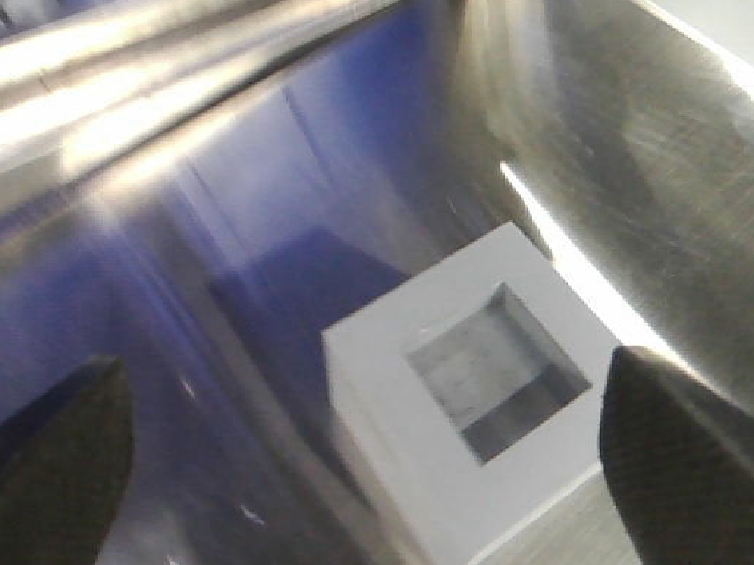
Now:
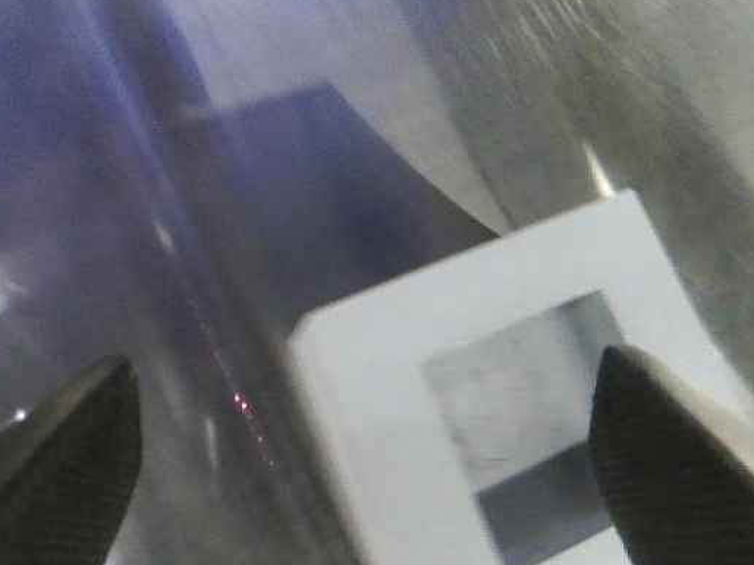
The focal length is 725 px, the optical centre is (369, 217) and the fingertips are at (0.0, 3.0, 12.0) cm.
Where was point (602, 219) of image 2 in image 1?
[494, 242]
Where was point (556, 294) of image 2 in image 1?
[480, 294]
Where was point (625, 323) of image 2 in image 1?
[529, 302]
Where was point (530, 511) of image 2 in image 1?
[498, 436]
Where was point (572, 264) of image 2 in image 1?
[485, 274]
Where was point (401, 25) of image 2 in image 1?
[364, 178]
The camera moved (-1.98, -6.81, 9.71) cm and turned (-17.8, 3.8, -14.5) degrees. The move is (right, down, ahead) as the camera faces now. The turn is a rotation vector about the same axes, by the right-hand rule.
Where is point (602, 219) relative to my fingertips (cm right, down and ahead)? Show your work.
In image 1: (494, 242)
Lens distortion: small
Corrected for the turn = (494, 242) rotated by (17.8, -3.8, 14.5) degrees = (467, 41)
Shift in y = 41 - 219 = -178 px
Pixels from centre = 41 - 217 = -176 px
Depth = (focal length * move down - pixels from centre * move ahead) / shift = (725 * (-6.81) - (-176) * 9.71) / (-178) = (-4937.25 - (-1708.96)) / (-178) = -3228.29 / (-178) = 18.1 cm
Right of the camera = (x - centre x) * depth / focal length = (602 - 369) * 18.1 / 725 = 5.8 cm
Down from the camera = (y - centre y) * depth / focal length = (219 - 217) * 18.1 / 725 = 0.0 cm
Offset = (right, down, depth) - fingertips = (5.8, 0.0, 18.1) - (0.0, 3.0, 12.0) = (5.8, -3.0, 6.1) cm
Would closing now pinch that exact spot? no
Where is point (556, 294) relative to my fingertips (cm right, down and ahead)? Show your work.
In image 1: (480, 294)
Lens distortion: small
Corrected for the turn = (480, 294) rotated by (17.8, -3.8, 14.5) degrees = (438, 89)
Shift in y = 89 - 294 = -205 px
Pixels from centre = 89 - 217 = -128 px
Depth = (focal length * move down - pixels from centre * move ahead) / shift = (725 * (-6.81) - (-128) * 9.71) / (-205) = (-4937.25 - (-1242.88)) / (-205) = -3694.37 / (-205) = 18.0 cm
Right of the camera = (x - centre x) * depth / focal length = (556 - 369) * 18.0 / 725 = 4.6 cm
Down from the camera = (y - centre y) * depth / focal length = (294 - 217) * 18.0 / 725 = 1.9 cm
Offset = (right, down, depth) - fingertips = (4.6, 1.9, 18.0) - (0.0, 3.0, 12.0) = (4.6, -1.1, 6.0) cm
Would closing now pinch that exact spot? no
